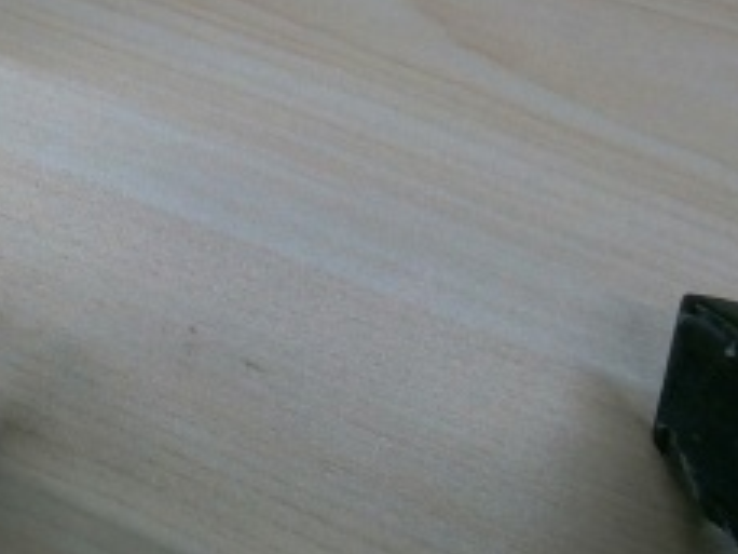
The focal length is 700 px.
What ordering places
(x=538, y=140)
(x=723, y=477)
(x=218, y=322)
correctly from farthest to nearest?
(x=538, y=140) → (x=218, y=322) → (x=723, y=477)

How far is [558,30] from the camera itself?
0.14 m

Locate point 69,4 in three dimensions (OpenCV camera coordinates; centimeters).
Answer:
(-5.8, -5.3, 13.0)

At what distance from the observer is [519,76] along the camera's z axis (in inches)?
5.43

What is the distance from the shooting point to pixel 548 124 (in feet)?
0.44

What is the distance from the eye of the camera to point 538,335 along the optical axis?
0.378ft

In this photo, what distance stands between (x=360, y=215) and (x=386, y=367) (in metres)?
0.03

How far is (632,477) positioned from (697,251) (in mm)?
42

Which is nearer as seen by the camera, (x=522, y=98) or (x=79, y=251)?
(x=79, y=251)

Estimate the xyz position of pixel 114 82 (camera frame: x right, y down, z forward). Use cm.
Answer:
(-4.7, -3.6, 12.3)

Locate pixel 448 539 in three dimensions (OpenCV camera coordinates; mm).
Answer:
(10, 36, 99)

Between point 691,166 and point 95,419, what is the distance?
0.362 feet

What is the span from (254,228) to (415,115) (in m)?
0.04

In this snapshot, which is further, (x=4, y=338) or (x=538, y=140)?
(x=538, y=140)

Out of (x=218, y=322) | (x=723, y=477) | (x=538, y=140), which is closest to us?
(x=723, y=477)

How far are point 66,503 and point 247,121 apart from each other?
7.1 centimetres

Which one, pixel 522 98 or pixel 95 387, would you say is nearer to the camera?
pixel 95 387

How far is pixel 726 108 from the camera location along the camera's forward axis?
142 mm

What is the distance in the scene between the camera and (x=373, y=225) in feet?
0.39

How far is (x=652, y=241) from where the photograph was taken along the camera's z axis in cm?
12.6

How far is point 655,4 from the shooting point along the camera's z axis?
0.498ft

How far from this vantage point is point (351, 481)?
100 mm

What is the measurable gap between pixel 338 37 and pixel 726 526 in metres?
0.10
